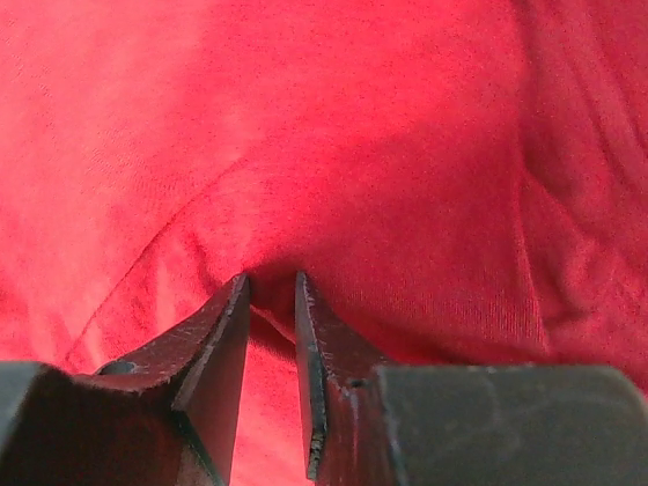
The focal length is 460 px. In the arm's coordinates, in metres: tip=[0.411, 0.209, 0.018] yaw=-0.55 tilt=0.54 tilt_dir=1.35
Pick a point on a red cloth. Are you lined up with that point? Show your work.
Red cloth: at (414, 130)
Spot straight below the gripper: (270, 285)
Offset right in the image ≈ 0.041 m
Offset up in the image ≈ 0.051 m
Image right, in the arm's axes = (cos(yaw), sin(yaw)) = (cos(-0.55), sin(-0.55)) = (0.853, -0.523)
Image up, in the arm's axes = (-sin(yaw), cos(yaw)) = (0.523, 0.853)
Move = offset right * image right + offset up * image up = 0.041 * (0.853, -0.523) + 0.051 * (0.523, 0.853) = (0.062, 0.022) m
Goal = tip + move = (0.411, 0.209) + (0.062, 0.022) = (0.473, 0.231) m
Length of the move = sqrt(0.062^2 + 0.022^2) = 0.066 m
Lined up (within 0.02 m)? 0.066 >= 0.02, so no
